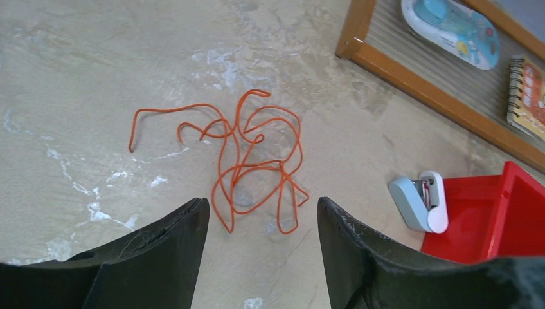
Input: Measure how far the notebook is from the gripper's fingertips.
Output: 42.3 cm.
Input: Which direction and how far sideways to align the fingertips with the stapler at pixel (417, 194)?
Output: 15.4 cm to the right.
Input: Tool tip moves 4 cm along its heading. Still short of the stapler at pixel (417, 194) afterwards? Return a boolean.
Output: True
